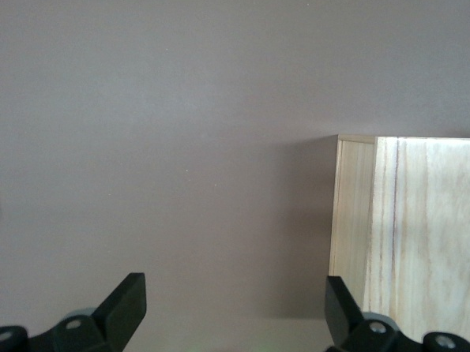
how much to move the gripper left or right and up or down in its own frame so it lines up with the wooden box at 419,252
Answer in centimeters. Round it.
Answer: Move the gripper 25 centimeters to the right and 7 centimeters down.
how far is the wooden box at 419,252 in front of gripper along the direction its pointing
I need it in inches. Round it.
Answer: Something like 11 inches.
